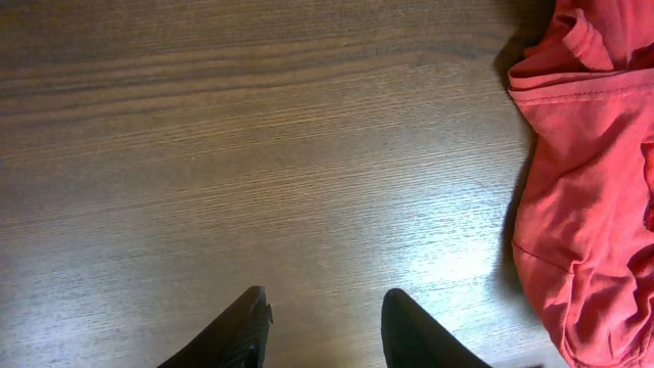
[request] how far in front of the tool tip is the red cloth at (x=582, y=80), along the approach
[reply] Approximately 15.2 cm.
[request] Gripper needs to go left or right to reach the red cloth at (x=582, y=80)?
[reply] Confirmed: right.
